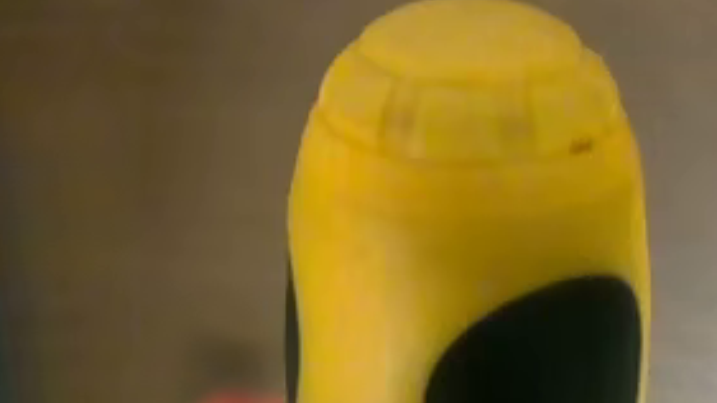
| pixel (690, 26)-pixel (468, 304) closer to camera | Pixel (468, 304) |
